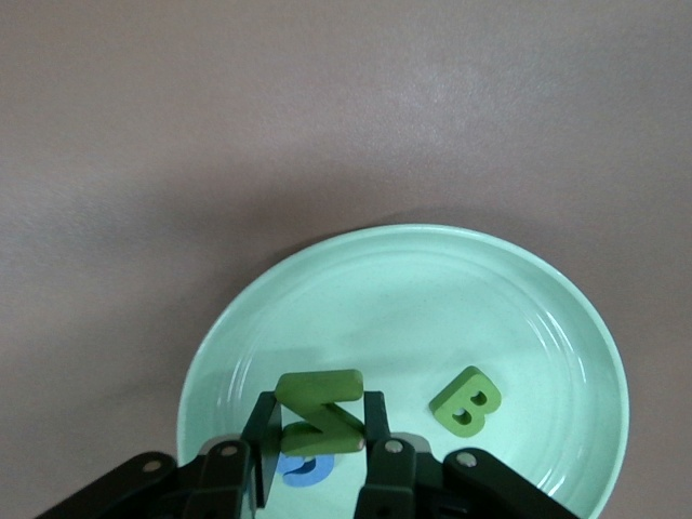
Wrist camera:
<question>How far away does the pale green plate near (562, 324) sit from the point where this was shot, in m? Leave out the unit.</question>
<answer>0.186</answer>
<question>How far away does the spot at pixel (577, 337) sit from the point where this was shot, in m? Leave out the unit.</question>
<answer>0.185</answer>
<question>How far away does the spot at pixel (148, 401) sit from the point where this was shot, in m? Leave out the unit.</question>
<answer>0.204</answer>
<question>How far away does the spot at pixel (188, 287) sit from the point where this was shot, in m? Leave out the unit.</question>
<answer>0.192</answer>
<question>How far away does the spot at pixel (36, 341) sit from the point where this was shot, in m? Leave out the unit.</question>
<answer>0.196</answer>
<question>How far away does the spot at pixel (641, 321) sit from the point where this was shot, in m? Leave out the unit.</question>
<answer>0.202</answer>
